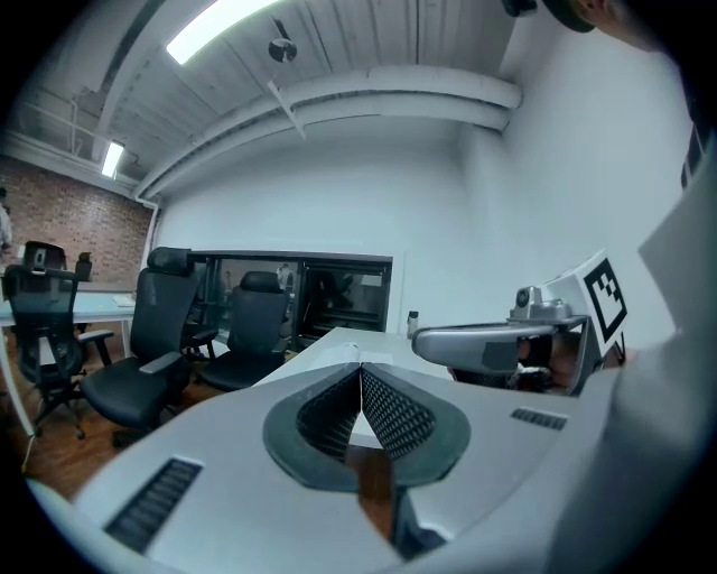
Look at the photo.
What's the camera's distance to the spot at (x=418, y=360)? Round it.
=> 75 centimeters
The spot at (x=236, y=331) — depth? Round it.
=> 121 centimeters
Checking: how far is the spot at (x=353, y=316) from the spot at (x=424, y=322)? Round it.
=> 77 centimeters
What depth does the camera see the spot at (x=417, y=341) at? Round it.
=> 12 centimeters
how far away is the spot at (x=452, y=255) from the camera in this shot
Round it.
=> 124 centimeters
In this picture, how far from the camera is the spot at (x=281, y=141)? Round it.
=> 153 centimeters
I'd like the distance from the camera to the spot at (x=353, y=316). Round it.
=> 177 centimeters
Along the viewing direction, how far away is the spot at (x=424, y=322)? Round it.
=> 125 centimeters
